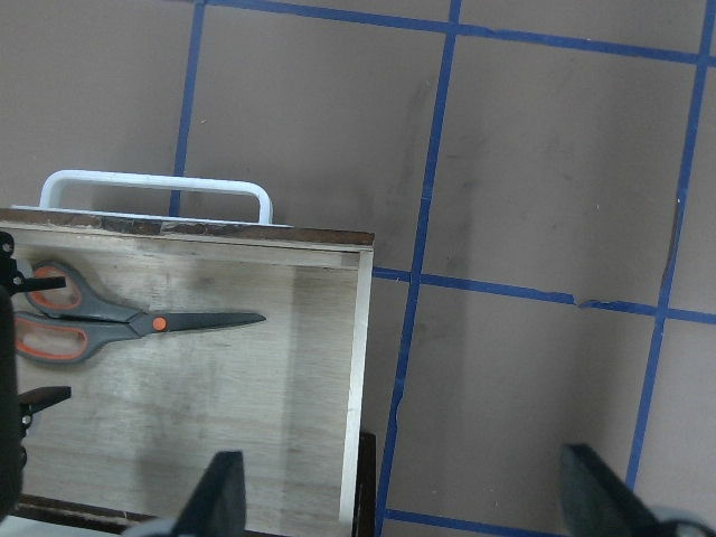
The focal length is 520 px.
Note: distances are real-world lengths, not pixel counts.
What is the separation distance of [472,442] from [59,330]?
14.92 inches

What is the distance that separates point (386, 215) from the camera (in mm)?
502

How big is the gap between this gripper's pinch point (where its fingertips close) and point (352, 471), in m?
0.204

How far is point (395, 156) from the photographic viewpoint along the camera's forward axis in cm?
49.8

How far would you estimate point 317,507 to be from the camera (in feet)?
1.294

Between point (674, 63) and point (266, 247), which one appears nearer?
point (266, 247)

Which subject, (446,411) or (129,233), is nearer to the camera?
(129,233)

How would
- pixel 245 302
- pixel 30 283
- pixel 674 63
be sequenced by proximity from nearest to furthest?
pixel 30 283
pixel 245 302
pixel 674 63

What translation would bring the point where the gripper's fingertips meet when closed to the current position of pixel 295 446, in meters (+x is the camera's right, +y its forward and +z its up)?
(-0.063, 0.235, -0.079)

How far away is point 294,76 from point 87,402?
0.338 meters

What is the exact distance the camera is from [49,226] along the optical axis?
349 millimetres

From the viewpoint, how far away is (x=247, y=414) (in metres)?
0.396

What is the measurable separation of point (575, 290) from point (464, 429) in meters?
0.173

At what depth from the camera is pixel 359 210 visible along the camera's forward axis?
1.649 ft

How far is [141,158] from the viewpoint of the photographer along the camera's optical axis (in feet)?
1.669

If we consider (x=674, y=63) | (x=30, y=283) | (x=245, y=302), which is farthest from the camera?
(x=674, y=63)

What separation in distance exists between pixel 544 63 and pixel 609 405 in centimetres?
33.5

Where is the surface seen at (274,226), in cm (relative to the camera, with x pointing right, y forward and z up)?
(-5.9, 33.9, 2.5)

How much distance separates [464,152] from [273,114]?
0.188 m

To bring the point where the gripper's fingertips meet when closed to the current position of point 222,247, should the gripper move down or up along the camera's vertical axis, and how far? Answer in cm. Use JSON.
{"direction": "up", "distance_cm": 7.2}

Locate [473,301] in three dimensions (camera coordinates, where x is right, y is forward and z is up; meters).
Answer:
(0.106, 0.503, -0.035)

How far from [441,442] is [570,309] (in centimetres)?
18.1

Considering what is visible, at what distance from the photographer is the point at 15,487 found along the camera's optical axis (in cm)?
22.4

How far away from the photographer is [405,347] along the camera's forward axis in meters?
0.507

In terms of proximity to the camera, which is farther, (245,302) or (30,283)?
(245,302)

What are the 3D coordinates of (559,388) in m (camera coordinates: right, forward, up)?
(0.190, 0.504, -0.120)

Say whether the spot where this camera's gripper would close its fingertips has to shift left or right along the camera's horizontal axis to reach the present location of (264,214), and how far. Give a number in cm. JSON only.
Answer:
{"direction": "left", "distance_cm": 8.2}
